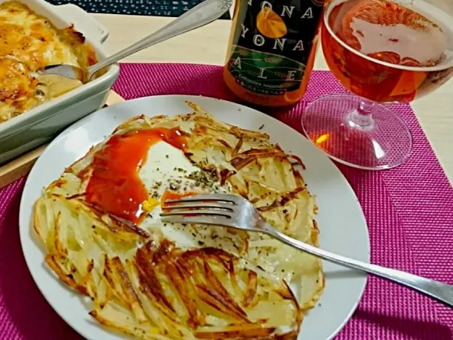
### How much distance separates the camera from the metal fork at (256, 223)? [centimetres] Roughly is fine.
49 centimetres

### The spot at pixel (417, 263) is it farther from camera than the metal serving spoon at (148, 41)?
No

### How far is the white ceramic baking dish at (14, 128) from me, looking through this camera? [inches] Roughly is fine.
20 inches

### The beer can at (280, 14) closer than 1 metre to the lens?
Yes

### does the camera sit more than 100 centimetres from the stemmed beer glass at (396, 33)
No

